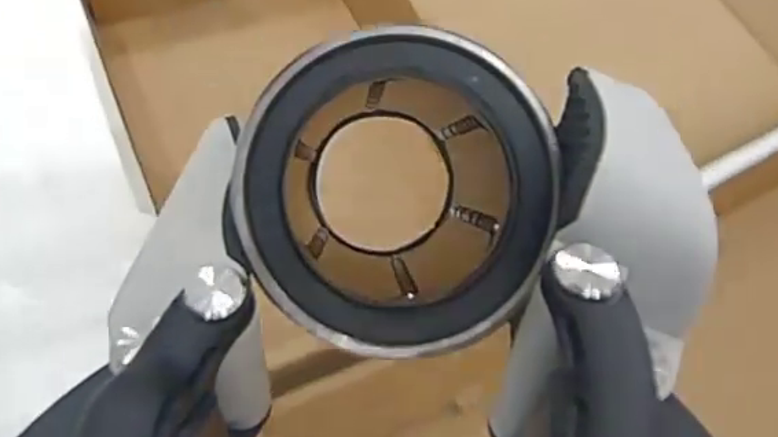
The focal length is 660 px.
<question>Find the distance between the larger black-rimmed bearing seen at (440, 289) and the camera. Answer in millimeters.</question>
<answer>106 mm</answer>
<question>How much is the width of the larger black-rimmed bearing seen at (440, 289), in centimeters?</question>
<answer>5.2 cm</answer>
